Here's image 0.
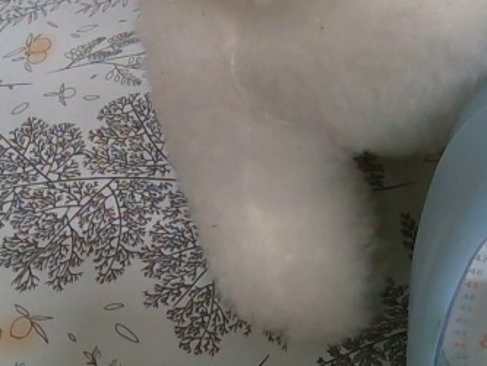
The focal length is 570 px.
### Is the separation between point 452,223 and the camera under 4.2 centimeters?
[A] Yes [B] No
[B]

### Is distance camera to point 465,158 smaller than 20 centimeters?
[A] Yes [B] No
[A]

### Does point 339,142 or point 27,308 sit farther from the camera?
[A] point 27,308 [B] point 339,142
[A]

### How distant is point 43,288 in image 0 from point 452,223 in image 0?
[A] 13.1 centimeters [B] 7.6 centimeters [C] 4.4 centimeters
[A]

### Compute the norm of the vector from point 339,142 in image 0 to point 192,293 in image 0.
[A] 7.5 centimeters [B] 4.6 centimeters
[A]

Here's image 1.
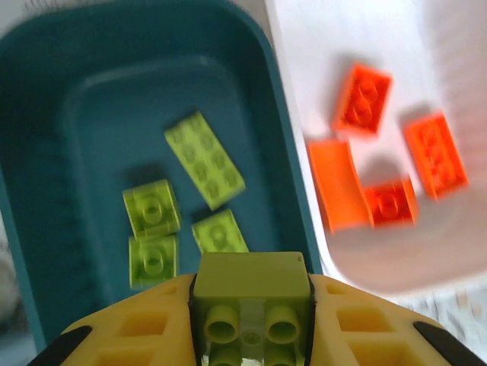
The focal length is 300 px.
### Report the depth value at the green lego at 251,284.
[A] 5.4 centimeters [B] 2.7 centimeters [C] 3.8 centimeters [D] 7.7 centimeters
[D]

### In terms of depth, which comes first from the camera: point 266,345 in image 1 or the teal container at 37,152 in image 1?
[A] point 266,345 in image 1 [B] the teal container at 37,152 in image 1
[A]

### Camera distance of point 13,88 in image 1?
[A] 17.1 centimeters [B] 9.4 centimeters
[A]

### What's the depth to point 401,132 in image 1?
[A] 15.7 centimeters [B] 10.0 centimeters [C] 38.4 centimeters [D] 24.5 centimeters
[D]

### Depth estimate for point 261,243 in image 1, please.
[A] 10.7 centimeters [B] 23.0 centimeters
[B]

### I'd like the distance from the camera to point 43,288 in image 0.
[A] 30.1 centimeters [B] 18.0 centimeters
[B]

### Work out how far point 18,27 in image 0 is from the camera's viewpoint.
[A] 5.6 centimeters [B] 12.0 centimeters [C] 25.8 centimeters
[C]

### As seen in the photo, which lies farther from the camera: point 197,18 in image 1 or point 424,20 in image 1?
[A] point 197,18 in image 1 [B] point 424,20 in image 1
[B]

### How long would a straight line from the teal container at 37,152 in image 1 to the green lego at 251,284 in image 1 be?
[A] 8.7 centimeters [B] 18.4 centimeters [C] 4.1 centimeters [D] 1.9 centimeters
[B]

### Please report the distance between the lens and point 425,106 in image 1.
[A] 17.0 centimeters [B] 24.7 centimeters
[B]

